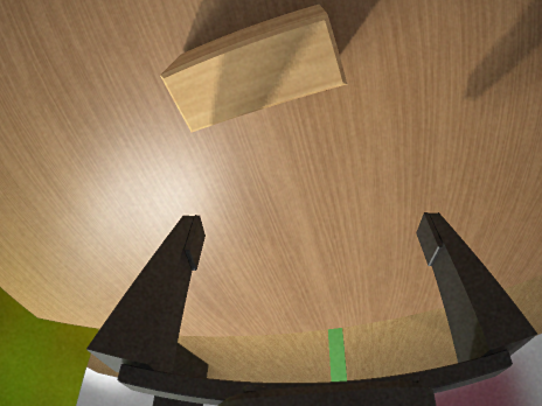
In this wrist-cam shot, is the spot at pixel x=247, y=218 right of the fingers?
no
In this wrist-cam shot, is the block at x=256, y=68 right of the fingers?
no
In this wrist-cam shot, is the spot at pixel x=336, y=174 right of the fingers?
yes
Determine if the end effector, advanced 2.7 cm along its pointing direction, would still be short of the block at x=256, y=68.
no
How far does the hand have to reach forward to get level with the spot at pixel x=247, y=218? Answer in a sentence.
Along the tool axis, the spot at pixel x=247, y=218 sits beyond the tool tip by 4.3 cm.
